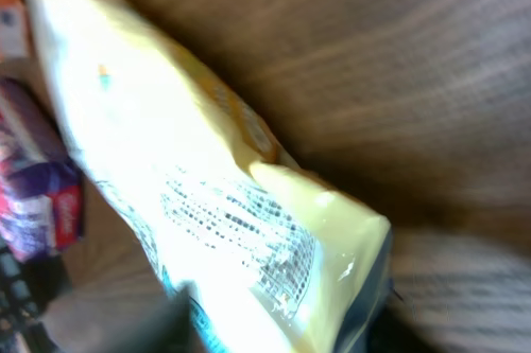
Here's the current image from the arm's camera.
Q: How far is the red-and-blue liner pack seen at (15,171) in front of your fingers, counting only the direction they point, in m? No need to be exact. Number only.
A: 0.15
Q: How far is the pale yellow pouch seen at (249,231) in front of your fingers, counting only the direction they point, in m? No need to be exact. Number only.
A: 0.01
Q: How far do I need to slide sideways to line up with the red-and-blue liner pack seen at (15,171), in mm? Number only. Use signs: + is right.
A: -190
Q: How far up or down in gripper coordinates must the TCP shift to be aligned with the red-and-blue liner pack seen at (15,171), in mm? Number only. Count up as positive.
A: -33
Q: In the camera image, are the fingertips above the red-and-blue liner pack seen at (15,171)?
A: no
